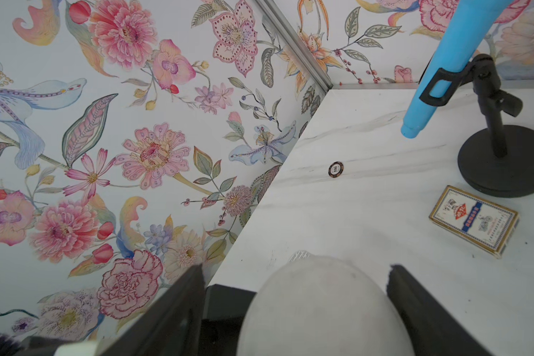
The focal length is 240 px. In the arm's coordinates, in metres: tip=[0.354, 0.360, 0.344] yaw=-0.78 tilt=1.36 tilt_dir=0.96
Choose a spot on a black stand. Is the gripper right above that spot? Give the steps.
Black stand: at (507, 163)
Going straight down, the gripper lands at: (297, 283)
Gap right in the picture ≈ 0.149 m
Gap up in the picture ≈ 0.208 m
Picture right, in the arm's axes = (cos(yaw), sin(yaw)) = (cos(-0.78), sin(-0.78)) = (0.711, -0.703)
Picture up, in the arm's axes = (-sin(yaw), cos(yaw)) = (0.703, 0.711)
Move = gap right × picture right + gap up × picture up = 0.149 × (0.711, -0.703) + 0.208 × (0.703, 0.711) = (0.252, 0.043) m
Goal = tip + move = (0.354, 0.360) + (0.252, 0.043) = (0.606, 0.403) m
Length of the move = √(0.252² + 0.043²) = 0.256 m
Lined up (within 0.02 m)? 0.256 ≥ 0.02, so no
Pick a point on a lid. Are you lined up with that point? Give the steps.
Lid: at (324, 312)
Going straight down, the gripper lands at: (297, 283)
Gap right in the picture ≈ 0.016 m
Gap up in the picture ≈ -0.014 m
Picture right, in the arm's axes = (cos(yaw), sin(yaw)) = (cos(-0.78), sin(-0.78)) = (0.711, -0.703)
Picture up, in the arm's axes = (-sin(yaw), cos(yaw)) = (0.703, 0.711)
Move = gap right × picture right + gap up × picture up = 0.016 × (0.711, -0.703) + (-0.014) × (0.703, 0.711) = (0.002, -0.021) m
Goal = tip + move = (0.354, 0.360) + (0.002, -0.021) = (0.356, 0.339) m
Length of the move = √(0.002² + (-0.021)²) = 0.021 m
Lined up (within 0.02 m)? 0.021 ≥ 0.02, so no
